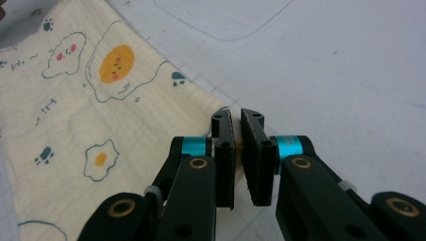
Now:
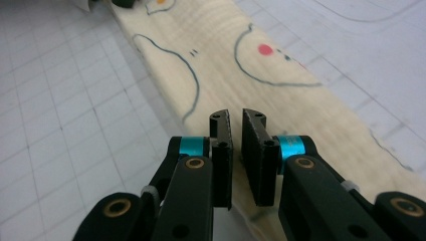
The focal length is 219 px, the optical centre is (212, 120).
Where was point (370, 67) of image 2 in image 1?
[235, 77]
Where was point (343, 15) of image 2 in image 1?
[219, 38]
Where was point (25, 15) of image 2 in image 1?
out of view
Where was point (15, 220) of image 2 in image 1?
out of view
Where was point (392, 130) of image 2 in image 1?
hidden
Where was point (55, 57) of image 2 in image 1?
out of view
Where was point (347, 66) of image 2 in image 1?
[218, 79]
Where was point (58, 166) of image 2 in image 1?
out of view
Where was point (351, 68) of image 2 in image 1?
[221, 80]
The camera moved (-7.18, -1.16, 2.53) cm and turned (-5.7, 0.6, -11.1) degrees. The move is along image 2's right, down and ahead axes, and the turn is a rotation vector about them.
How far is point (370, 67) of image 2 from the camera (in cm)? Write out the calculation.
Match in image 1: (235, 77)
Lens distortion: small
With the camera's turn undone = (235, 77) rotated by (5.7, -0.6, 11.1) degrees = (243, 59)
Parallax in x = 243 - 370 = -127 px
Pixels from centre = 243 - 212 = 31 px
Depth = (focal length * move right - pixels from centre * move ahead) / parallax = (219 * (-7.18) - 31 * 2.53) / (-127) = (-1572.42 - 78.43) / (-127) = -1650.85 / (-127) = 13.0 cm
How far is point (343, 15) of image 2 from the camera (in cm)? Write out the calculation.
Match in image 1: (219, 38)
Lens distortion: small
With the camera's turn undone = (219, 38) rotated by (5.7, -0.6, 11.1) degrees = (235, 15)
Parallax in x = 235 - 343 = -108 px
Pixels from centre = 235 - 212 = 23 px
Depth = (focal length * move right - pixels from centre * move ahead) / parallax = (219 * (-7.18) - 23 * 2.53) / (-108) = (-1572.42 - 58.19) / (-108) = -1630.61 / (-108) = 15.1 cm
